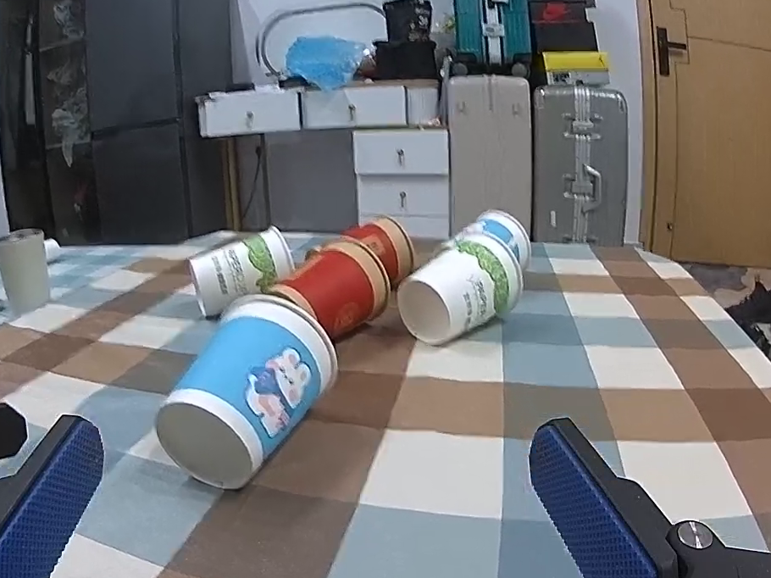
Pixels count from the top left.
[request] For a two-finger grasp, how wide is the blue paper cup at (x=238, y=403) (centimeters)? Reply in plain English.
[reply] 5.8 centimeters, roughly.
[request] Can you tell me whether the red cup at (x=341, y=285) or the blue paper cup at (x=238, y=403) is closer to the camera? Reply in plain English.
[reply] The blue paper cup is nearer the lens.
